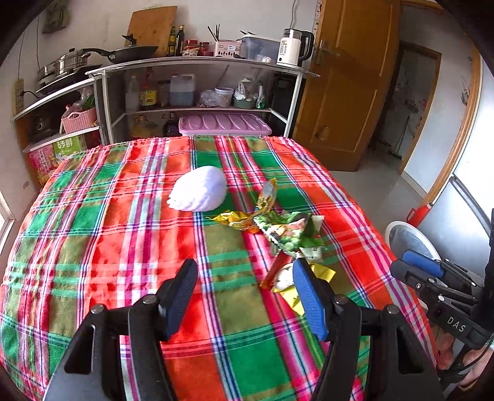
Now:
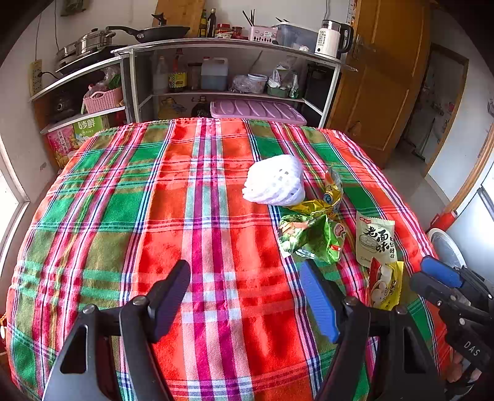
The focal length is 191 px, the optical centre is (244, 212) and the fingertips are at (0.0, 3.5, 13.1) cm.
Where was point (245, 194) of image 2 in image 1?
[170, 204]
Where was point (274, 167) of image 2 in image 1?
[193, 179]
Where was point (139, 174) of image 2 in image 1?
[100, 190]
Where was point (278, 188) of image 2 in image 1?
[191, 197]
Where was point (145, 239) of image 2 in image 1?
[99, 240]
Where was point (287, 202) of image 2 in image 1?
[202, 209]
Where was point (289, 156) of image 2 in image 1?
[210, 167]
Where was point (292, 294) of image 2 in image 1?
[200, 280]
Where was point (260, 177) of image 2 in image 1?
[182, 189]
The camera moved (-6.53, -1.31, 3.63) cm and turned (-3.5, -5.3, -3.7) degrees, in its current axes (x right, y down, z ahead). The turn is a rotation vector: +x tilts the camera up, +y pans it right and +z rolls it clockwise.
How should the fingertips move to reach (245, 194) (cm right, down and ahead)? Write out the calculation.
In image 1: (170, 204)
Lens distortion: too large to triangulate
Depth ≈ 17.5 cm
Right of the camera = (x - centre x) × depth / focal length = (245 - 244) × 17.5 / 191 = 0.1 cm
Down from the camera = (y - centre y) × depth / focal length = (194 - 212) × 17.5 / 191 = -1.6 cm
Offset = (right, down, depth) - fingertips = (0.1, -1.6, 17.5) - (0.0, 3.5, 13.1) = (0.1, -5.1, 4.4) cm
Between the fingers? no
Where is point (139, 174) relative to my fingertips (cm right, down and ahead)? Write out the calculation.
In image 1: (100, 190)
Lens distortion: too large to triangulate
Depth ≈ 21.1 cm
Right of the camera ≈ -13.2 cm
Down from the camera ≈ -4.8 cm
Offset = (right, down, depth) - fingertips = (-13.2, -4.8, 21.1) - (0.0, 3.5, 13.1) = (-13.2, -8.3, 8.0) cm
Between the fingers? no
